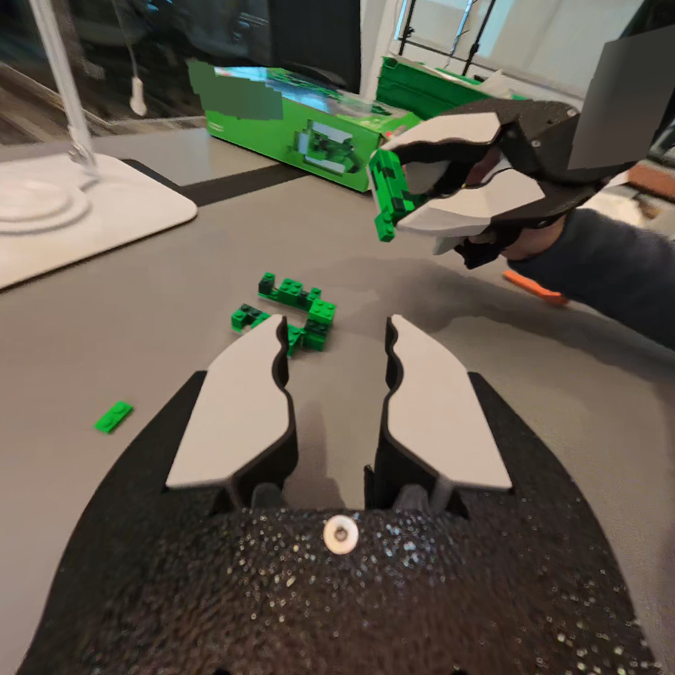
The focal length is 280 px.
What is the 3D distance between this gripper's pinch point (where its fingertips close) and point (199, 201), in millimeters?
262

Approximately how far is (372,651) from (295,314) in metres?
0.204

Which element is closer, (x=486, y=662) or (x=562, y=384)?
(x=486, y=662)

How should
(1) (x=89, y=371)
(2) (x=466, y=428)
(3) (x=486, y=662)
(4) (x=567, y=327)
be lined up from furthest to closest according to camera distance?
(4) (x=567, y=327), (1) (x=89, y=371), (2) (x=466, y=428), (3) (x=486, y=662)

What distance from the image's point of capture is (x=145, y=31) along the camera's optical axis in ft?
6.376

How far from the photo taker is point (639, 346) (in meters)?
0.305

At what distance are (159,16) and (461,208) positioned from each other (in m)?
3.485

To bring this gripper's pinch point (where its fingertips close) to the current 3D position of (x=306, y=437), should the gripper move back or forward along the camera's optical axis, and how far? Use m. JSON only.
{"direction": "forward", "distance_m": 0.023}

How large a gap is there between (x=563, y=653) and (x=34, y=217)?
1.162 ft

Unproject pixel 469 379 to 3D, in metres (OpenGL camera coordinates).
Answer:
(0.042, -0.013, -0.090)

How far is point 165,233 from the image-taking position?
0.858ft

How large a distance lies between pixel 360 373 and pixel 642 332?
0.918 ft

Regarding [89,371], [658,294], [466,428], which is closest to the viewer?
[466,428]

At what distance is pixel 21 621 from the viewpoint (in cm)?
10.2

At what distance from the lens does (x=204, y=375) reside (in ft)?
0.296

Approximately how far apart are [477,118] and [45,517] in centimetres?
32.7

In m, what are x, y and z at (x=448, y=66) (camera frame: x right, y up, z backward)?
(1.237, 3.025, -3.158)

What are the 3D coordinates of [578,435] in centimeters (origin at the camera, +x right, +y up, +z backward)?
(17.8, -7.2, -21.0)

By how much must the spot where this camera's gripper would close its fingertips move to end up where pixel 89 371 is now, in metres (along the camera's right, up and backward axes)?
(-0.145, -0.029, -0.021)

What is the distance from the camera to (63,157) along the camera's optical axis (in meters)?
0.296

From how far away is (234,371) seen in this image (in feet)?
0.302

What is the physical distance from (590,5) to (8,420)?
14.797ft

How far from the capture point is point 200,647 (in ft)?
0.125

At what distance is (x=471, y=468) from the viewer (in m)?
0.064

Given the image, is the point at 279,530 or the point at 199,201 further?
the point at 199,201

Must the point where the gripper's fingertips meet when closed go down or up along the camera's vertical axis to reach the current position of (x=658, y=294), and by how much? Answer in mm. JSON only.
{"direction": "up", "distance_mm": 27}
